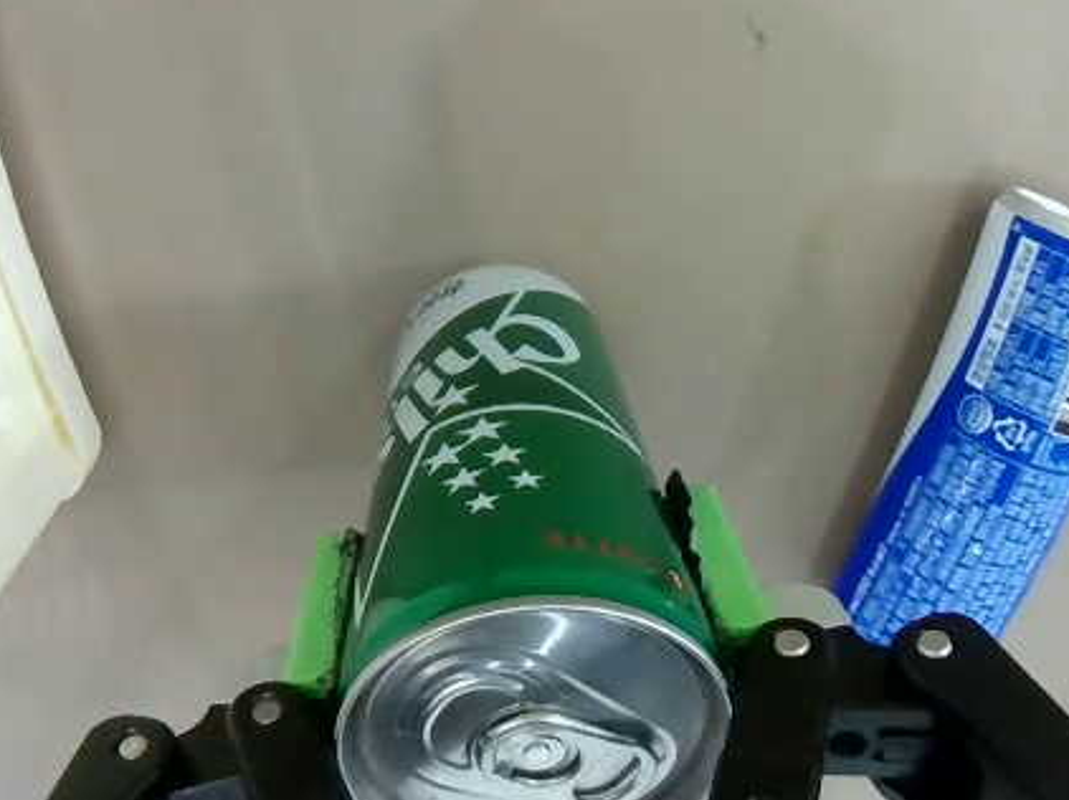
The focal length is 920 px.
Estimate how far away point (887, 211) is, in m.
0.220
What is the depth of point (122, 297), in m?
0.228
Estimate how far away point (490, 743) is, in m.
0.108
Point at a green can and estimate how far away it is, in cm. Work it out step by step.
Position in the image: (520, 449)
Endpoints: (358, 565), (685, 565)
Size in pixels = 685 - 358 = 327 px
Physical size ~ 4.6 cm
Depth = focal length * physical size / size in pixels = 920 * 4.6 / 327 = 12.9 cm
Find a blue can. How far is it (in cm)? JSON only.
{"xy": [1006, 424], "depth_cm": 19.1}
